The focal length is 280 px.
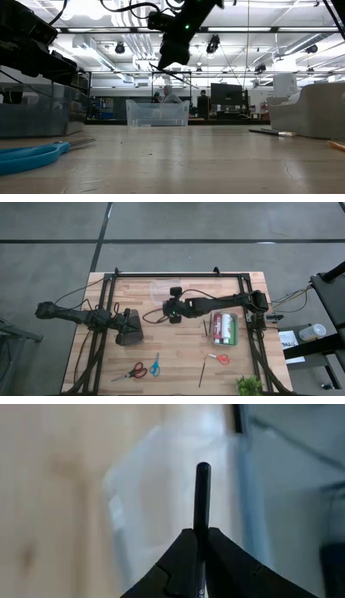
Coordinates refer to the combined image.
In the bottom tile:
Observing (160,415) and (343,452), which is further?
(343,452)

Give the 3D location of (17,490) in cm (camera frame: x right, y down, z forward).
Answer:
(-12.1, -0.8, 22.2)

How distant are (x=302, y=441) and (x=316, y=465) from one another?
10.80 inches

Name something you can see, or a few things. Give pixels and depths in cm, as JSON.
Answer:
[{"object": "thin black brush", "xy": [202, 493], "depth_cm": 10.6}, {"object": "handle", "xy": [204, 472], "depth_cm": 11.0}]

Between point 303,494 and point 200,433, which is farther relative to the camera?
point 303,494

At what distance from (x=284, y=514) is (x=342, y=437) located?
1544mm

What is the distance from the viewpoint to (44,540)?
0.228 metres

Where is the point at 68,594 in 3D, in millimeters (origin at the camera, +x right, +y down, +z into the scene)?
(-85, 76, 233)

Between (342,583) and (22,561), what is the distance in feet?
8.306

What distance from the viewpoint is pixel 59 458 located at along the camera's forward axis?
0.248m

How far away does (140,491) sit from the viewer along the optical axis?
11.65 inches

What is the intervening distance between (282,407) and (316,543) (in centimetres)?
119.0

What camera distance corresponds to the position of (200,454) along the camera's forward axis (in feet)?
1.201

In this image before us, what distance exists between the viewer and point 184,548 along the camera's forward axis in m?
0.088

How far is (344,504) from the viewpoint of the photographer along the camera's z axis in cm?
255.4

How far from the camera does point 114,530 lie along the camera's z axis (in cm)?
26.8

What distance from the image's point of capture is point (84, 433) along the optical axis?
268 mm

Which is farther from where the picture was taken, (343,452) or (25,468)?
(343,452)
